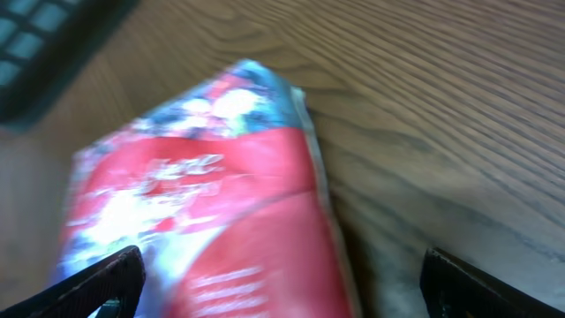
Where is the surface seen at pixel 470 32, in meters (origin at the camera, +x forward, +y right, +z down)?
(0.146, 0.098, -0.065)

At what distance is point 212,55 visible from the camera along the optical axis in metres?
0.233

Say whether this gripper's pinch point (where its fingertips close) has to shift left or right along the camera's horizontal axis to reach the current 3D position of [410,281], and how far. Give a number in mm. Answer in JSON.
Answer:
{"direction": "right", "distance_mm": 55}

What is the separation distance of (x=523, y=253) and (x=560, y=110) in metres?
0.062

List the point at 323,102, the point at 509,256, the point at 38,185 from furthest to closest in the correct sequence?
the point at 38,185, the point at 323,102, the point at 509,256

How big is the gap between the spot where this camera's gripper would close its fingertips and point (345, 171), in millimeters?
69

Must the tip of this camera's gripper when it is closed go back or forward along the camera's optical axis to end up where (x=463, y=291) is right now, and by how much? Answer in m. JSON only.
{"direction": "back", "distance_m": 0.021}

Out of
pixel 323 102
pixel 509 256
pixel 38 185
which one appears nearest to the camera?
pixel 509 256

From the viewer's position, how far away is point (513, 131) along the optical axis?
4.80 inches

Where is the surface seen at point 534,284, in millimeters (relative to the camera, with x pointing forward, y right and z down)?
(102, 91, 46)

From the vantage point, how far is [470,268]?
7.6 centimetres

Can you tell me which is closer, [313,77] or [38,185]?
[313,77]

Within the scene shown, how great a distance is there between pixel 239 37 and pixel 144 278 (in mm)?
188

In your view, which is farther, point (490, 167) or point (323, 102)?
point (323, 102)

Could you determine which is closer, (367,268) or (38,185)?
(367,268)

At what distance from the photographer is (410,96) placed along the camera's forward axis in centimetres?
14.8

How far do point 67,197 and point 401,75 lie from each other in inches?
11.04

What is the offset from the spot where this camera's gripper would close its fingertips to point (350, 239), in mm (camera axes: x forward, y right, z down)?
(40, 33, 4)

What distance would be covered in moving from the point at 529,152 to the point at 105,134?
0.974 feet

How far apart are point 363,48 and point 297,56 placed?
4.3 centimetres

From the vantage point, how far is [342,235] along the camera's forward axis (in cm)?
13.7

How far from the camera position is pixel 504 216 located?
0.113 metres

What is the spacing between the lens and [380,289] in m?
0.122

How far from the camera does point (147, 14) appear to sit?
0.308 meters

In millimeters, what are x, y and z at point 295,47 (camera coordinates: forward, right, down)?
(195, 11, -75)

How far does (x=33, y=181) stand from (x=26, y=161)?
0.043 meters

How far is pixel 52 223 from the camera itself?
24.4cm
